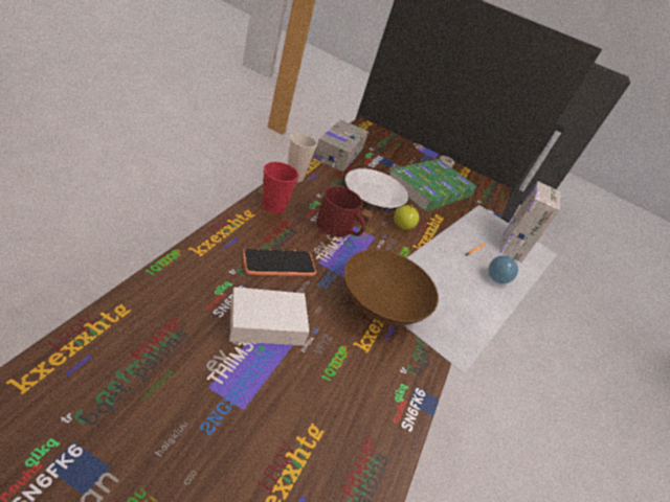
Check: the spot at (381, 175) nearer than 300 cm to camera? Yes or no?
yes

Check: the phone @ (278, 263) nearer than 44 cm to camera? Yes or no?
no

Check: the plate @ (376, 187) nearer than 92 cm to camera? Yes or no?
no

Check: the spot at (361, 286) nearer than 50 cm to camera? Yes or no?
no

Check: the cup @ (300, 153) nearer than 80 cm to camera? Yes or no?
no

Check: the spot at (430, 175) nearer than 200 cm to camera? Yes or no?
yes

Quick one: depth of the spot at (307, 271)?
about 92.7 cm

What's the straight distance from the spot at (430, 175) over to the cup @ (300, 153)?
about 42.2 cm

